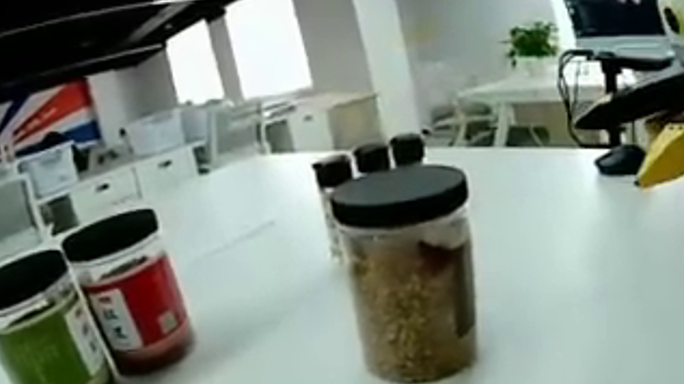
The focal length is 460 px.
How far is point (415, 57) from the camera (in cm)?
497.4
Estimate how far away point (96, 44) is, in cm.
578.2
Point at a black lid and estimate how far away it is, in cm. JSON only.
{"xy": [411, 195], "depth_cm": 24.3}
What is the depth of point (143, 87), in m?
6.146
